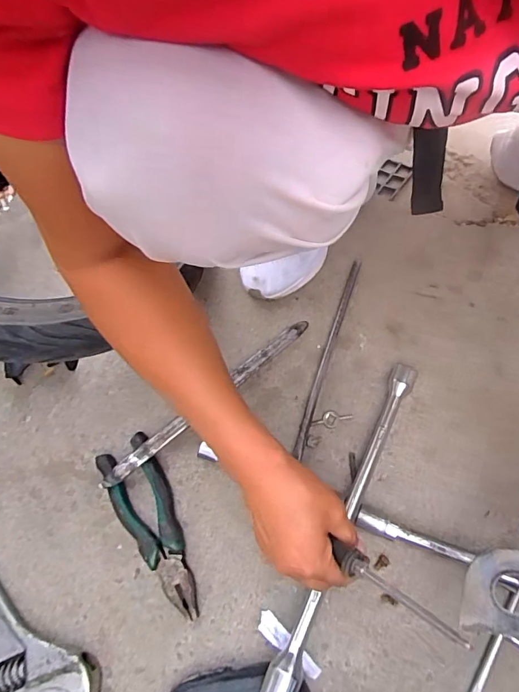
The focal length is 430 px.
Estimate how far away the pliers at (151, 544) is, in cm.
46.0
